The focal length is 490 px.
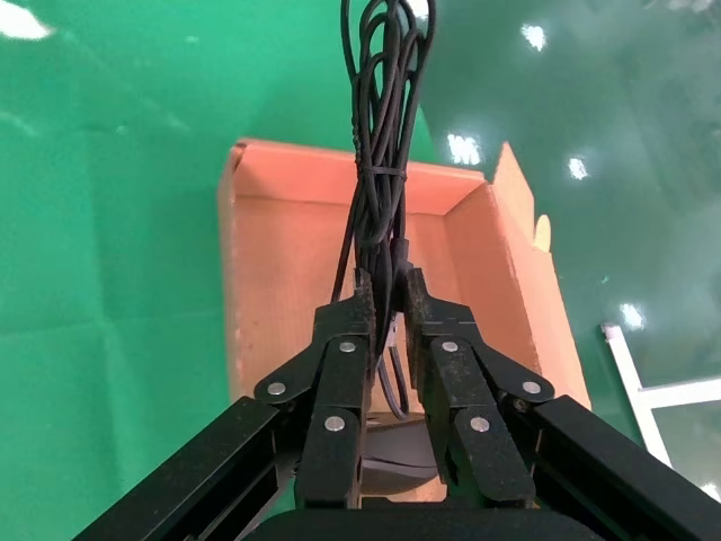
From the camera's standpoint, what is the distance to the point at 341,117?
0.402 metres

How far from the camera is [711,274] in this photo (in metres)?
1.739

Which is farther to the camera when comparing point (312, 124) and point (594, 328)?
point (594, 328)

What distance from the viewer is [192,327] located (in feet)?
0.931

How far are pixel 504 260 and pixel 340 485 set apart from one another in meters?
0.266

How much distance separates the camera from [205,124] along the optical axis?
33.7cm

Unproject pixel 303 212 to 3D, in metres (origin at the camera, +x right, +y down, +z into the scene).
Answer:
(-0.039, -0.040, 0.341)

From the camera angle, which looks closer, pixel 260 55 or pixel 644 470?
pixel 644 470

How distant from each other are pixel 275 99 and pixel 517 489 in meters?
0.355

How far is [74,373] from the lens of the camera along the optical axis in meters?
0.247

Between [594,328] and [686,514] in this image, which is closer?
[686,514]

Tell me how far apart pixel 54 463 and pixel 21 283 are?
0.093 meters

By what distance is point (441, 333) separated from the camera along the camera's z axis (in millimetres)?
121

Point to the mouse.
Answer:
[399, 449]

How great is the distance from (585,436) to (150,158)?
29.9 cm

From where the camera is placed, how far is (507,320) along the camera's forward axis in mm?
310

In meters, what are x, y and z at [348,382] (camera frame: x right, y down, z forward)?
(-0.002, 0.023, 0.101)

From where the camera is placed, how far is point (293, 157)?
0.297m
